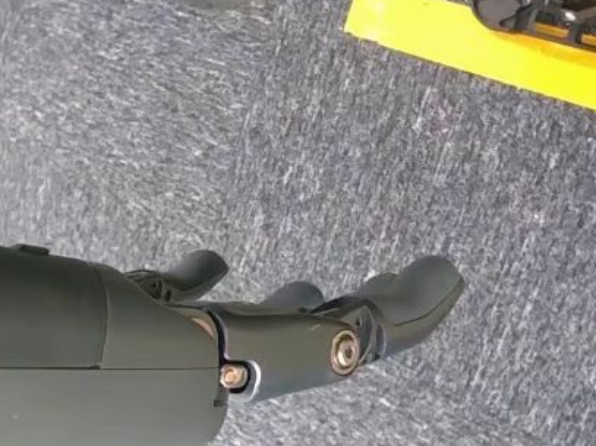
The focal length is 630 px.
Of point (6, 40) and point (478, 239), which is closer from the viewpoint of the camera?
point (478, 239)

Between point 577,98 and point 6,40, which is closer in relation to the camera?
point 577,98

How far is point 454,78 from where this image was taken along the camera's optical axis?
59.7cm

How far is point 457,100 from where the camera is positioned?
23.51 inches

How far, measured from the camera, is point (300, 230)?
703 mm

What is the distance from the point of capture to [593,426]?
0.546 metres

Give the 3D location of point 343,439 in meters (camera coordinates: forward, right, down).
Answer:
(0.685, 0.048, 0.232)

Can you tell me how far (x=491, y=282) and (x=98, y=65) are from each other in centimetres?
60.8

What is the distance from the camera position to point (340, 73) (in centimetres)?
66.5

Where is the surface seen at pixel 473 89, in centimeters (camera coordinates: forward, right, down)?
(58.8, 16.5, -12.5)

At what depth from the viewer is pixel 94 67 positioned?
2.887 ft

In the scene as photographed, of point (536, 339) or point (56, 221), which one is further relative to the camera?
point (56, 221)

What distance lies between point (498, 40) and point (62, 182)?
0.650 meters

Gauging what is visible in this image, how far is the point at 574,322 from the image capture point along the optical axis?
0.551m

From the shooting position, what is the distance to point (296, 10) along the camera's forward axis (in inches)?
27.21

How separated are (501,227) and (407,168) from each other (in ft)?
0.353

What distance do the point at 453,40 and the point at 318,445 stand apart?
450 millimetres

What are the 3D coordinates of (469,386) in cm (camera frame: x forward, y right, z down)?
(60.5, 16.2, 15.5)

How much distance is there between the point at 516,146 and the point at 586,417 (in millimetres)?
242

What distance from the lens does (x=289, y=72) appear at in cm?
70.0

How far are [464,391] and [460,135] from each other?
0.243 m
